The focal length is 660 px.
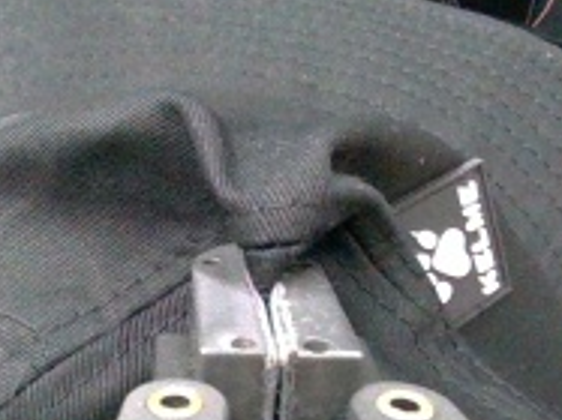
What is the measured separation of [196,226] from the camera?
10.8 centimetres

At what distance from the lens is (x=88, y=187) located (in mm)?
108

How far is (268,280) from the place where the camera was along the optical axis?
0.102 meters

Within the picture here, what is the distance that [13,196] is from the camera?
0.358ft

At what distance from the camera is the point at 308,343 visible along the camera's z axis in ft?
0.271

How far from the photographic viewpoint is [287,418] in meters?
0.082

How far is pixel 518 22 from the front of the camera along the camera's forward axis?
53.25 inches

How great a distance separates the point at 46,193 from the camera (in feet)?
0.356

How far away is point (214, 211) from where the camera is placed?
108 mm
